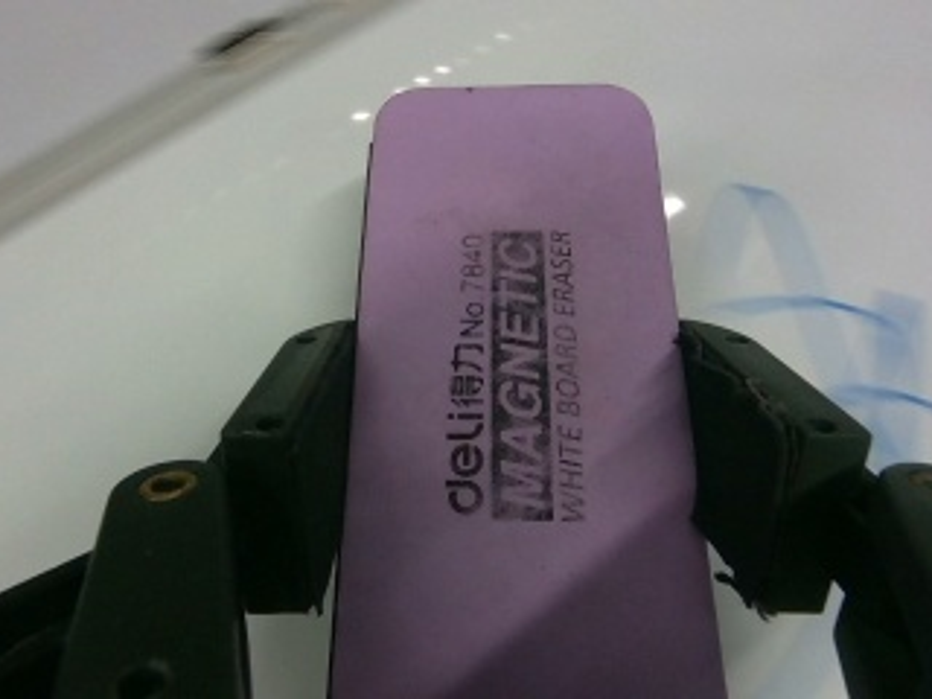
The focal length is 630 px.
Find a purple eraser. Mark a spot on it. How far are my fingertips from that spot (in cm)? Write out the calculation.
Where the fingertips would meet: at (508, 392), depth ≈ 11.4 cm
Purple eraser: at (525, 583), depth ≈ 7.8 cm
Ahead = object depth − fingertip depth = 7.8 − 11.4 = -3.6 cm
Right of the fingertips ≈ -0.1 cm
Down from the fingertips ≈ 2.1 cm
Total distance = √(ahead² + right² + down²) = √((-3.6)² + (-0.1)² + 2.1²) = 4.2 cm
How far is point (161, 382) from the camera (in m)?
0.13
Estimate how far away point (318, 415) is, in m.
0.07
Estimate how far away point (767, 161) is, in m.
0.14
